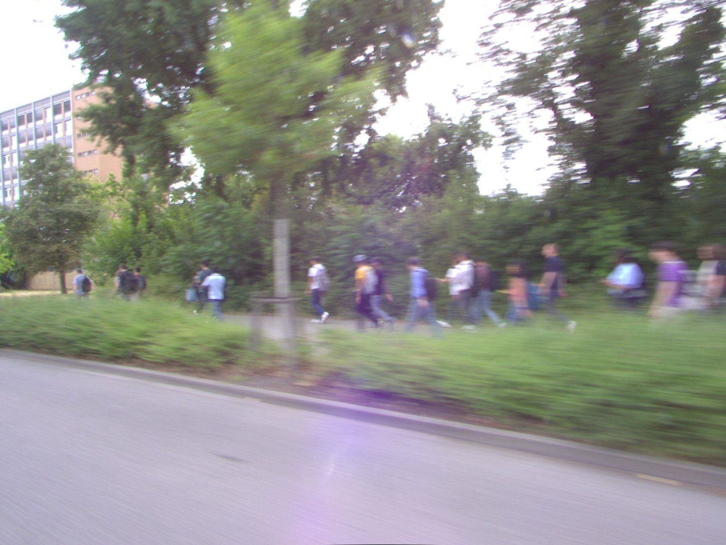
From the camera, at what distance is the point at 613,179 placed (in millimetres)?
12296

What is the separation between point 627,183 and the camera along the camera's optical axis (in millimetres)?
12357

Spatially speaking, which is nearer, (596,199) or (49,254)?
(596,199)

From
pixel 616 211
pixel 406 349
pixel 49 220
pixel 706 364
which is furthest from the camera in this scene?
pixel 49 220

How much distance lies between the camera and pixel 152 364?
7.45 m

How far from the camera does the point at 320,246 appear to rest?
13833 millimetres

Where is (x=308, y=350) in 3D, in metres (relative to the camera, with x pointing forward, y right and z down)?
(6.43, -0.79, 1.08)

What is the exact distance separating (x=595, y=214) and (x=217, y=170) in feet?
27.1

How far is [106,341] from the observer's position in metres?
7.88

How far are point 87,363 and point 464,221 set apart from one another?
978 cm

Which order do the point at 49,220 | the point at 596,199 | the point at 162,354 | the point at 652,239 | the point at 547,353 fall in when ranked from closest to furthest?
1. the point at 547,353
2. the point at 162,354
3. the point at 652,239
4. the point at 596,199
5. the point at 49,220

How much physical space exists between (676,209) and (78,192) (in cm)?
4024

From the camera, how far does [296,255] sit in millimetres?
15643

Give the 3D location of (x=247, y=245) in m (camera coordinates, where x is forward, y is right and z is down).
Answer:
(15.98, -4.08, -0.92)

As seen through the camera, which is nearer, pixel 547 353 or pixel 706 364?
pixel 706 364

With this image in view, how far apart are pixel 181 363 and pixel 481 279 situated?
575 cm

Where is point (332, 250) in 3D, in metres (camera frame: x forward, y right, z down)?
(14.13, -0.96, -0.65)

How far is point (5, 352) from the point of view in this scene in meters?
9.62

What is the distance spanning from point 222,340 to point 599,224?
9.32 meters

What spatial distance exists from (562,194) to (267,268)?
377 inches

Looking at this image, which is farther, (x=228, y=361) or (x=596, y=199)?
(x=596, y=199)

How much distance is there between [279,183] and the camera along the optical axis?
656 cm

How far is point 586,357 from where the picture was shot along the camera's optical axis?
13.3 ft
